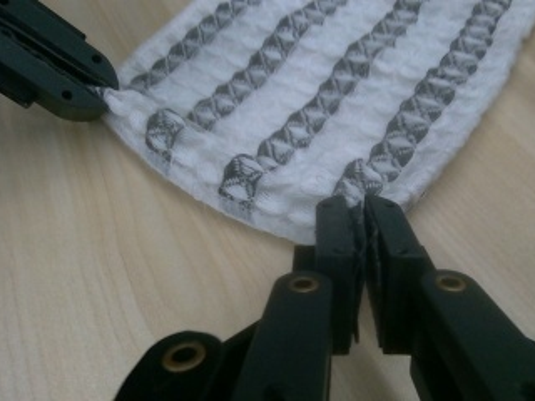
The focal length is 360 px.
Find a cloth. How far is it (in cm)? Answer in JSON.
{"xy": [295, 102], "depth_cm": 14.2}
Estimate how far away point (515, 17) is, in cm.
15.9
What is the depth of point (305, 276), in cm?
7.0
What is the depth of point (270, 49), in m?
0.155
